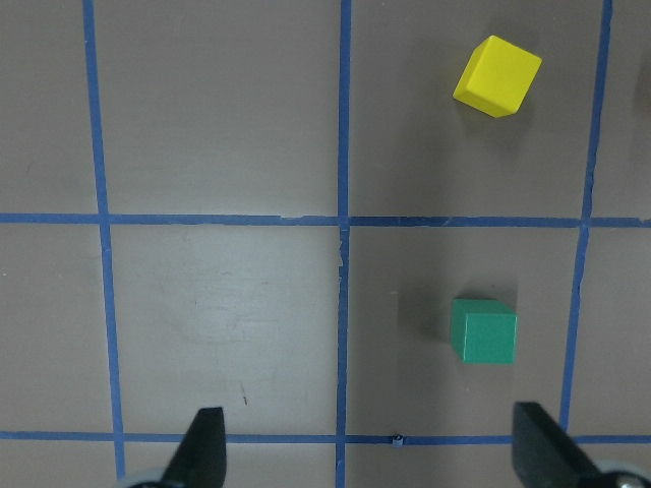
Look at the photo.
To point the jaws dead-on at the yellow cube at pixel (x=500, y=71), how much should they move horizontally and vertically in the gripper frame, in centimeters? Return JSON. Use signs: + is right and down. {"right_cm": 13.1, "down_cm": -17.6}
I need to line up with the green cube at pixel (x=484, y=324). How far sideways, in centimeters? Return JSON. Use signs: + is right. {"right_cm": 13.0}
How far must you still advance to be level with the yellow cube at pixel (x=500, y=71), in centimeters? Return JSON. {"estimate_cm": 25.9}
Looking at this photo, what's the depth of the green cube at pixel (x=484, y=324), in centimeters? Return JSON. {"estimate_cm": 43.7}
